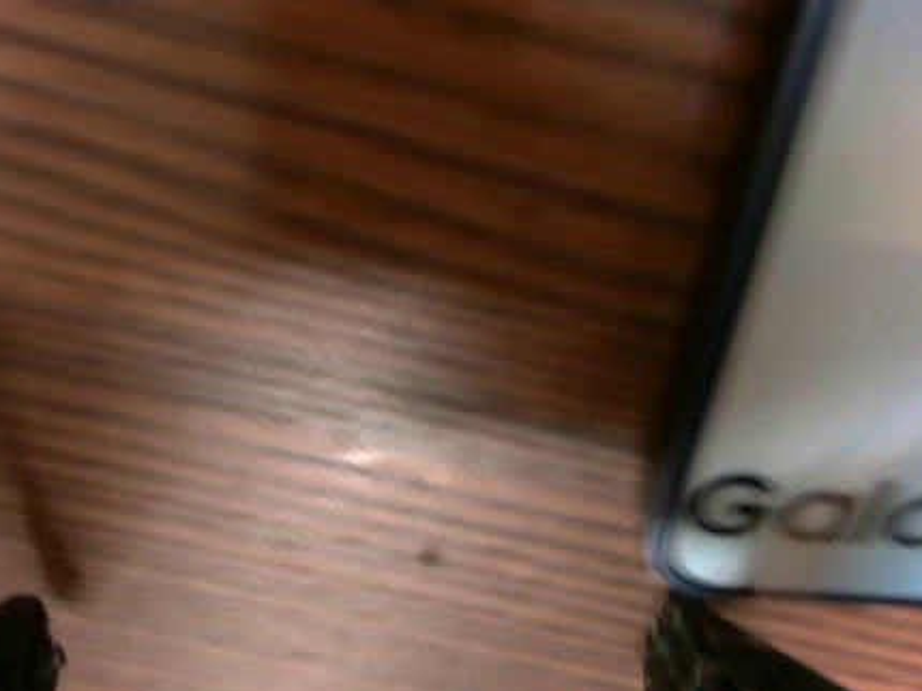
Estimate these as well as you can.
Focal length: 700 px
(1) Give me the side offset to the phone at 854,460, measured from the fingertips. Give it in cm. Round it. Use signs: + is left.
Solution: -5
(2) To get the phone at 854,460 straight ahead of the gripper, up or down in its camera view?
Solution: up
